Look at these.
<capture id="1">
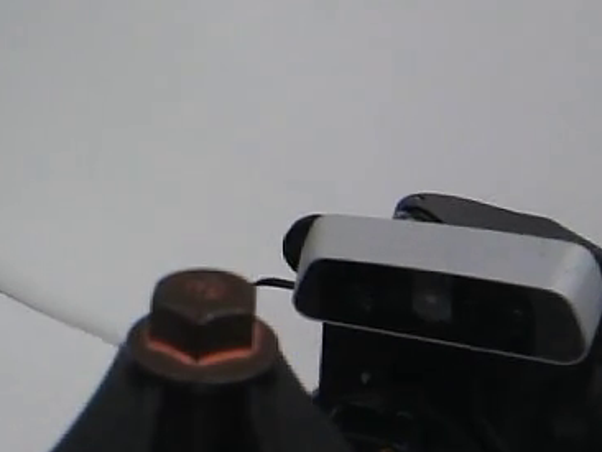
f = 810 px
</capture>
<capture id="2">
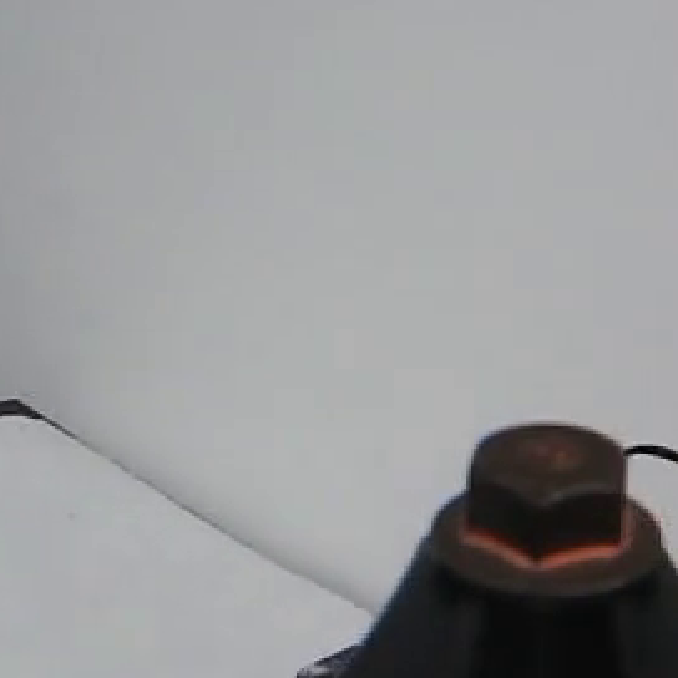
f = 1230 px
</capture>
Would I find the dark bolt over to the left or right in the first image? left
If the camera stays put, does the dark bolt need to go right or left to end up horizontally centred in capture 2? left
